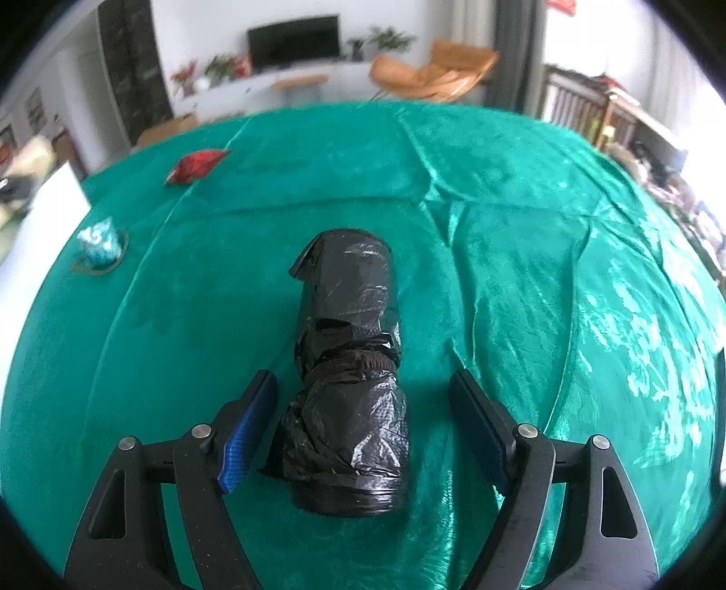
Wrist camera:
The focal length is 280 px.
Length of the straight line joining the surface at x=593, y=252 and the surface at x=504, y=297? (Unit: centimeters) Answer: Approximately 12.0cm
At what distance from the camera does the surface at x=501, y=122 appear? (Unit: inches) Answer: Approximately 14.3in
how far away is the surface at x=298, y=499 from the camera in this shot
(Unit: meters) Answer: Approximately 0.067m
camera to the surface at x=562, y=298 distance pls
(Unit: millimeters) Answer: Approximately 145mm
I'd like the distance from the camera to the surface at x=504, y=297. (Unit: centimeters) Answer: Approximately 14.7cm
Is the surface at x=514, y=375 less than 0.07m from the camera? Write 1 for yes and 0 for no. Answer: 0
